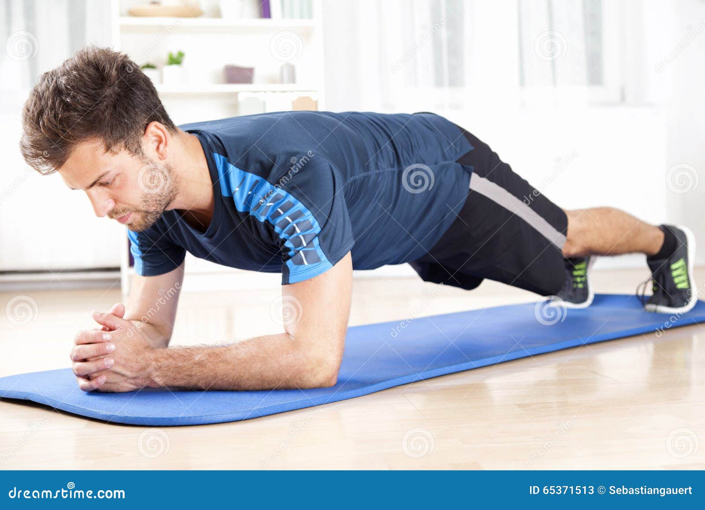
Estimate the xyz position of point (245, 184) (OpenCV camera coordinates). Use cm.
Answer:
(-19, -13, 129)

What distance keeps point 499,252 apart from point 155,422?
92 cm

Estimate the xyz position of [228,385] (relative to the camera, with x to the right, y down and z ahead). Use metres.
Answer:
(-0.22, 0.23, 1.26)

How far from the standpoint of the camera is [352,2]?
12.0 ft

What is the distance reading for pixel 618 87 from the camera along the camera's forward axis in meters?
3.89

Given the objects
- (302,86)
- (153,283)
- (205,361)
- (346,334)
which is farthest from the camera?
(302,86)

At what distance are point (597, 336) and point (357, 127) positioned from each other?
2.65ft

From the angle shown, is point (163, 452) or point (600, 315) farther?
point (600, 315)

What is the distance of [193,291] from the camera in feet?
11.1

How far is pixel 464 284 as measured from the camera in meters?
1.88

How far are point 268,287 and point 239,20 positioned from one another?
4.13 feet

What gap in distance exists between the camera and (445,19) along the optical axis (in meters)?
3.66

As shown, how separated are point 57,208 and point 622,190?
285 centimetres

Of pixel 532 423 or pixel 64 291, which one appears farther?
pixel 64 291

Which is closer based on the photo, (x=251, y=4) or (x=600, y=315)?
(x=600, y=315)

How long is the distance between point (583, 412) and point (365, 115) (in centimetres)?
79

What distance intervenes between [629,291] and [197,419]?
2.19m

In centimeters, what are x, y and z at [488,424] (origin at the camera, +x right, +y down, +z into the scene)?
(21, 26, 113)

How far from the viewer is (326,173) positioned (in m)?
1.27

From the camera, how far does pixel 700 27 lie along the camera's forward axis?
3.97 m

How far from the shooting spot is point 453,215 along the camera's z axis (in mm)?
1657

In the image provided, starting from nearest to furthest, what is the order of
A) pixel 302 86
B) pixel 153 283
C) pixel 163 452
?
1. pixel 163 452
2. pixel 153 283
3. pixel 302 86

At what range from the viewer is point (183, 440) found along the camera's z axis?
107 cm
